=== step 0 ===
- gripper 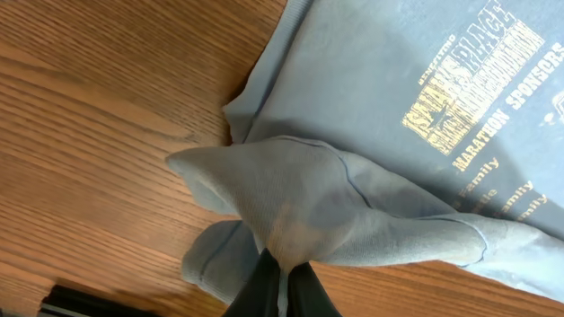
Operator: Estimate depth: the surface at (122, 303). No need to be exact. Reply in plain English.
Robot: Looking through the camera, the surface at (122, 303) is about 286 mm away.
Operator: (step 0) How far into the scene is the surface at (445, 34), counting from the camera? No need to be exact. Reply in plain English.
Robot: The surface at (445, 34) sits 182 mm from the camera.
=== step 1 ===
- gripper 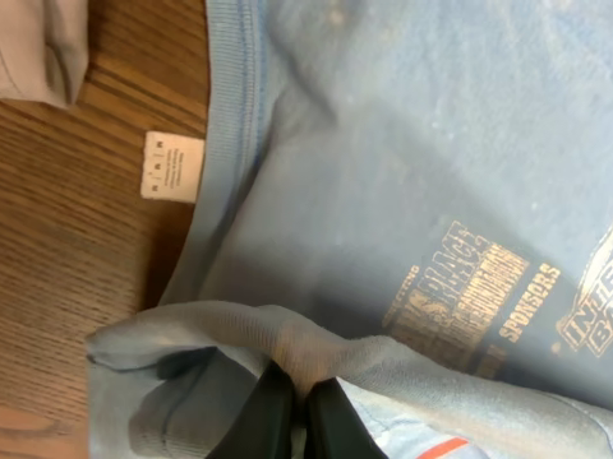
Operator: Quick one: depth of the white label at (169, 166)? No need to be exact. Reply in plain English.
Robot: From the look of it, the white label at (169, 166) is 167 mm from the camera.
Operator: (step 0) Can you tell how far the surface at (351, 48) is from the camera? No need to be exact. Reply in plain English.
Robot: The surface at (351, 48) is at a depth of 186 mm.
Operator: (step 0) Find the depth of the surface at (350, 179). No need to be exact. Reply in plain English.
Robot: Measured from the camera, the surface at (350, 179) is 209 mm away.
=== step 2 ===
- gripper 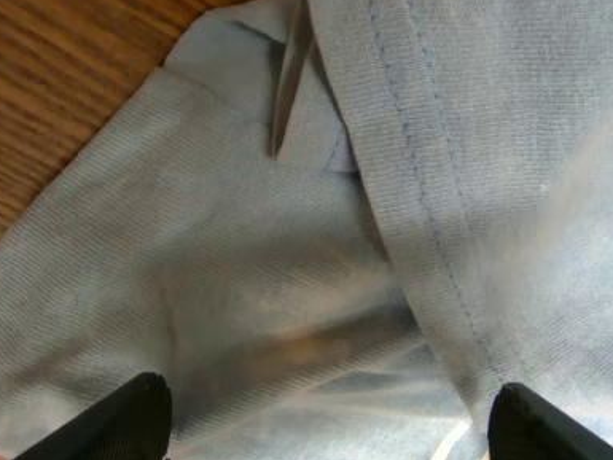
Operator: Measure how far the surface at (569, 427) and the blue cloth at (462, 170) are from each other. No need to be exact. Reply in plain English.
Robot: Taking depth into account, the surface at (569, 427) and the blue cloth at (462, 170) are 44 mm apart.
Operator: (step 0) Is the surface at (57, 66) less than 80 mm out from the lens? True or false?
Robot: false
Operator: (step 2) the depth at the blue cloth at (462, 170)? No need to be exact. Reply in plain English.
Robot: The range from the camera to the blue cloth at (462, 170) is 91 mm.
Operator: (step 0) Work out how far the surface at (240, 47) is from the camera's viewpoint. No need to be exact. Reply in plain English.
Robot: The camera is separated from the surface at (240, 47) by 185 mm.
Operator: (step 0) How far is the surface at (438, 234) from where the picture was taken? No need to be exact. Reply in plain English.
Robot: Measured from the camera, the surface at (438, 234) is 211 mm away.
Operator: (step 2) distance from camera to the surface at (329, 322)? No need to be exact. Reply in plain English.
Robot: Seen from the camera, the surface at (329, 322) lies at a depth of 114 mm.
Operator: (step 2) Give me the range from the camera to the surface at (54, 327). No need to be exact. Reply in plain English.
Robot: From the look of it, the surface at (54, 327) is 118 mm from the camera.
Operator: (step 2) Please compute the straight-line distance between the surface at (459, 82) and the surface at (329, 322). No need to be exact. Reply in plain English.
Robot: The segment joining the surface at (459, 82) and the surface at (329, 322) has a length of 58 mm.
